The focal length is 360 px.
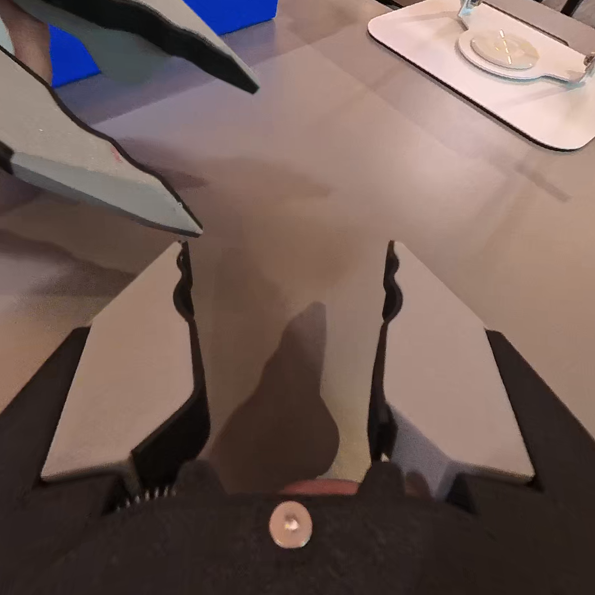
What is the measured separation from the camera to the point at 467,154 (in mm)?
267

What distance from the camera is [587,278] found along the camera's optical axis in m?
0.224

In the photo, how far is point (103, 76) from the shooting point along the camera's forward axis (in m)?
0.264

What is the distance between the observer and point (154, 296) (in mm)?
99

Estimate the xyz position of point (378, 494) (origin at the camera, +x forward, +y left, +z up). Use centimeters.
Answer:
(5.9, -1.2, -3.0)

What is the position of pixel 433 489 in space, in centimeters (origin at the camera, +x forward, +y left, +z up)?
(6.8, -2.4, -3.4)

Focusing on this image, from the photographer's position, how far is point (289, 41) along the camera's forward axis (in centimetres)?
31.7

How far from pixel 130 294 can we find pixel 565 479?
0.335 feet

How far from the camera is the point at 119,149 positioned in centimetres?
12.1

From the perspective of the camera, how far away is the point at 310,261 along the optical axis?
0.677ft

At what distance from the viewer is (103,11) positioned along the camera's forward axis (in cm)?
13.0

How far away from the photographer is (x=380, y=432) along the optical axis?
2.99 inches

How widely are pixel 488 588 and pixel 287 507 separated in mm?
26

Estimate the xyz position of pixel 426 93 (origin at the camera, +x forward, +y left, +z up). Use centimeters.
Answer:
(30.1, -10.9, 17.5)
